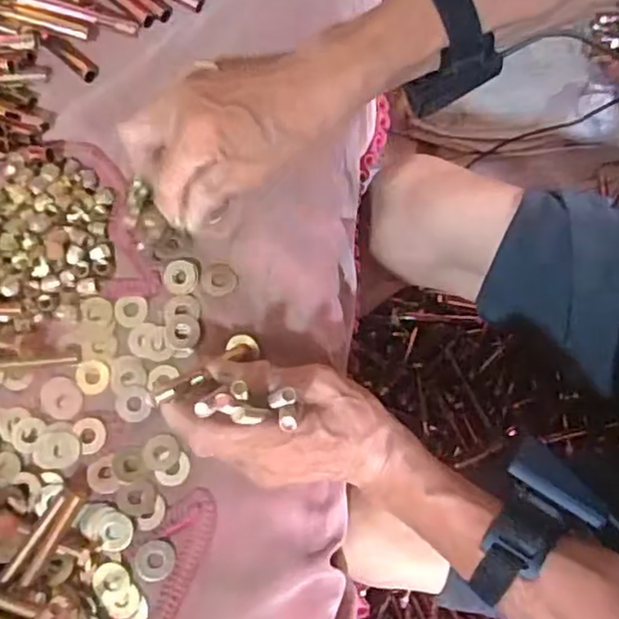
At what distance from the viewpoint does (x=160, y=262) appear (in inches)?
18.85

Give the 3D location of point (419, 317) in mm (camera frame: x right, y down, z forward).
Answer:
(132, 10, 766)

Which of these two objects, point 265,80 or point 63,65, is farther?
point 63,65

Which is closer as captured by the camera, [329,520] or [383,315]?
[329,520]

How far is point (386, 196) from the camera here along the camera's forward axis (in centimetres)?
59.6

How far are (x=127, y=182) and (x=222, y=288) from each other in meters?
0.11

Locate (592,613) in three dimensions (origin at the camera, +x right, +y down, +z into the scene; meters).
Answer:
(0.157, 0.169, 0.342)

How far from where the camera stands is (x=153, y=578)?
42.7 centimetres

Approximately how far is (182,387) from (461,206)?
0.32m

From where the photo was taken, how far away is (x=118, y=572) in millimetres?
433

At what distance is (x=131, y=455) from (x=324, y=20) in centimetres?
36.1

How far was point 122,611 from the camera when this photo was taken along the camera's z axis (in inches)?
16.74

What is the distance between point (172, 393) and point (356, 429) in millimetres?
111

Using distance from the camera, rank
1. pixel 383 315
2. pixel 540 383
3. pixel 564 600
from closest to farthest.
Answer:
pixel 564 600, pixel 540 383, pixel 383 315

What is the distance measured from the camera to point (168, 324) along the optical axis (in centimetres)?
46.8

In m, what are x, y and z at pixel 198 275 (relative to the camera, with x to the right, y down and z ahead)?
(-0.078, -0.023, 0.476)

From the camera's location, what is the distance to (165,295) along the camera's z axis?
1.555 ft

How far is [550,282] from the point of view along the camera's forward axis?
0.58 meters

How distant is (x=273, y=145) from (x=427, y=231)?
20.3 centimetres

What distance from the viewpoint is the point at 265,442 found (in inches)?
14.64

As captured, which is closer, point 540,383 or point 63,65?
point 63,65

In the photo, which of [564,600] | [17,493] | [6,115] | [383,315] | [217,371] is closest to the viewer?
[564,600]

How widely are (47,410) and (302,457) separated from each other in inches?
7.71
